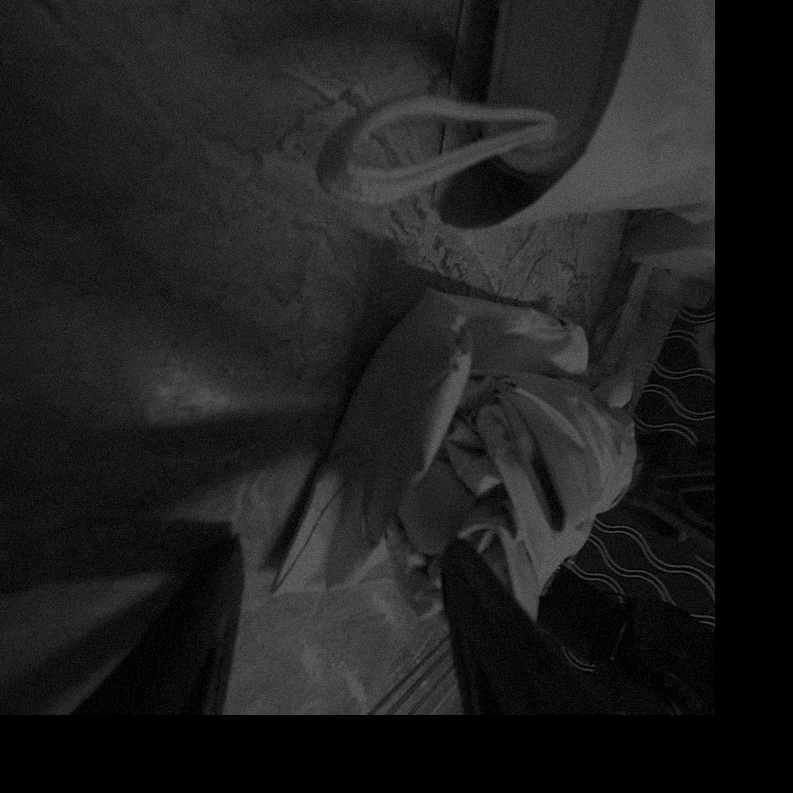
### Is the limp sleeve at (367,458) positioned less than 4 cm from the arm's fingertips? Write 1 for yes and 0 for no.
1

